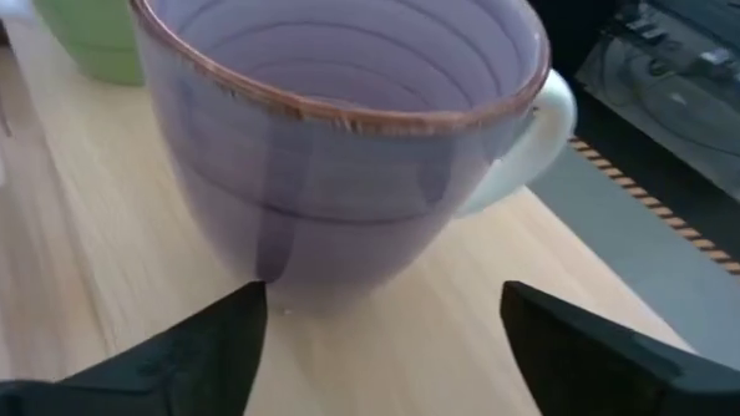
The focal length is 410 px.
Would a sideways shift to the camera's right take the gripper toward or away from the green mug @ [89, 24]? Away from
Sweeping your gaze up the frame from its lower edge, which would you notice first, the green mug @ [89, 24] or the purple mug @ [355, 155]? The purple mug
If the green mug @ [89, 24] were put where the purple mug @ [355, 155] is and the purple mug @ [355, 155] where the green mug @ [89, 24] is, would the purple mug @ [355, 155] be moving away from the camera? Yes
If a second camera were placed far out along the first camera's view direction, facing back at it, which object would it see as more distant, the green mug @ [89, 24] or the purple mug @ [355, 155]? The purple mug
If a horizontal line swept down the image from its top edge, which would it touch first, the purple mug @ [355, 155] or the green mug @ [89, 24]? The green mug
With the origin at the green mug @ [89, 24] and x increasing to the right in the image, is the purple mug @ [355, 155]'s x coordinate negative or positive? Positive
